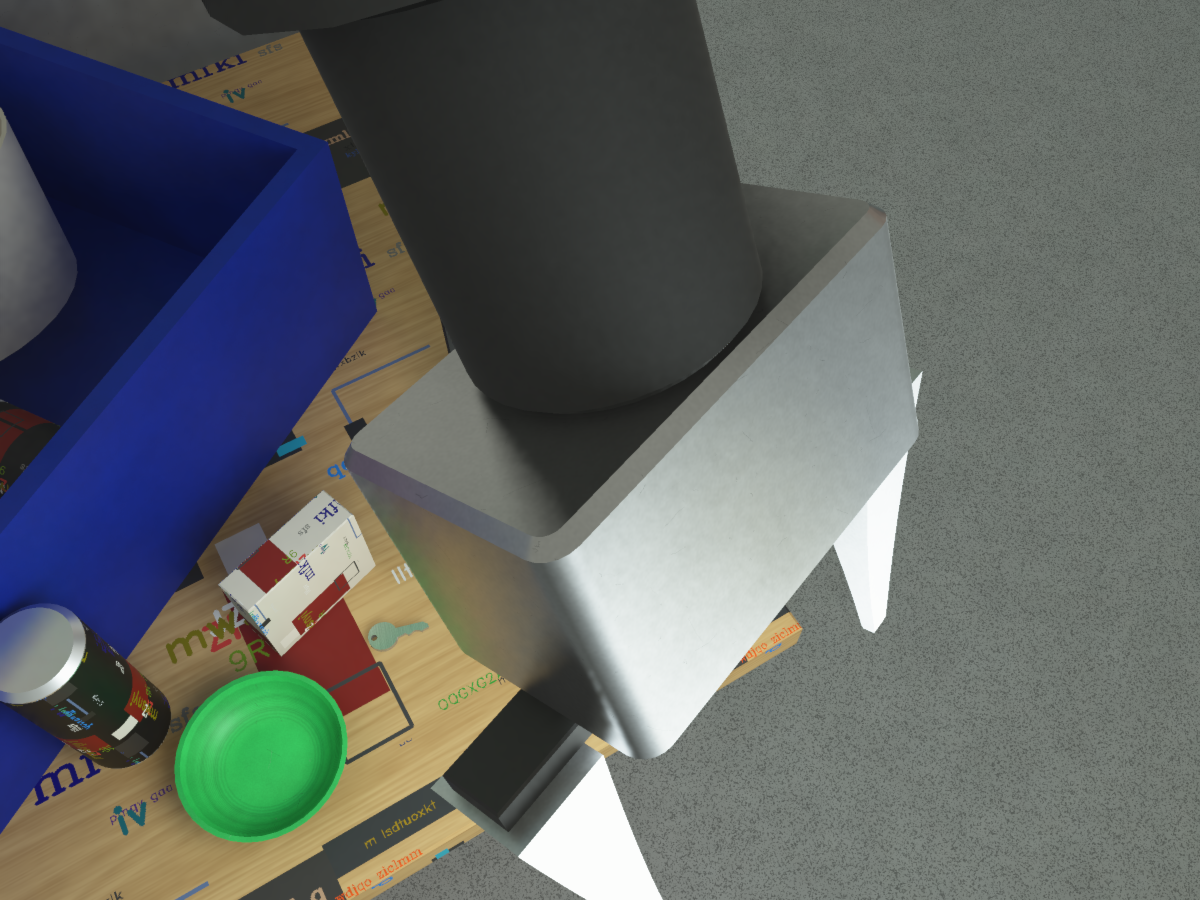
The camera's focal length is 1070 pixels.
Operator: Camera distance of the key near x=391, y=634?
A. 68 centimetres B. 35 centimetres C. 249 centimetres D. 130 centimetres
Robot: A
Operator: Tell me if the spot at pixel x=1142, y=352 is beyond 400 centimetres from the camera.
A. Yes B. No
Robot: B
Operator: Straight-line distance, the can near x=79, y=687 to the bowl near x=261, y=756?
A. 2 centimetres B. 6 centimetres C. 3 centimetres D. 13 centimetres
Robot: D
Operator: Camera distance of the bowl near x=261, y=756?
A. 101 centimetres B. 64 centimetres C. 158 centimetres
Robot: B
